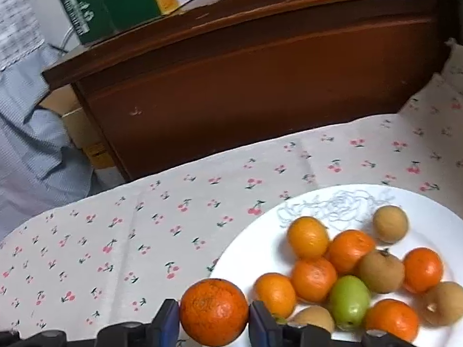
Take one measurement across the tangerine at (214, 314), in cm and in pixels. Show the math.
Real size: about 2.7 cm
Opposite edges: (214, 278), (214, 346)
Size in the image = 346 - 278 = 68 px
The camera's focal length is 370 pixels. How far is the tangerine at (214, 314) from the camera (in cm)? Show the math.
Depth = focal length * real size / size in the image = 370 * 2.7 / 68 = 14.7 cm
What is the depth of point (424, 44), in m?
0.305
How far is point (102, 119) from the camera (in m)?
0.449
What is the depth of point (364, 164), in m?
0.325
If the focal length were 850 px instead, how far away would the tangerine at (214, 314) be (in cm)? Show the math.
Depth = focal length * real size / size in the image = 850 * 2.7 / 68 = 33.8 cm
